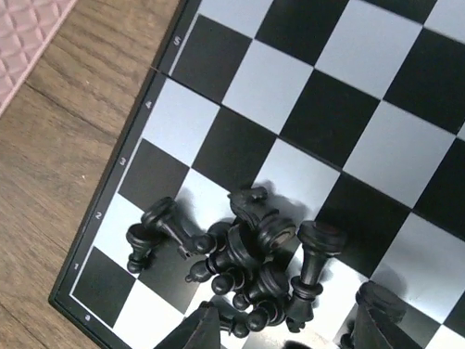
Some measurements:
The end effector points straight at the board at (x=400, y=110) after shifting 4.5 centimetres right and 4.3 centimetres up.
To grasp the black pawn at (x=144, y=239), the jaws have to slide left.
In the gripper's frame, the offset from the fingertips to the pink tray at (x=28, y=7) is 14.0 centimetres left, 8.3 centimetres up and 14.5 centimetres forward.
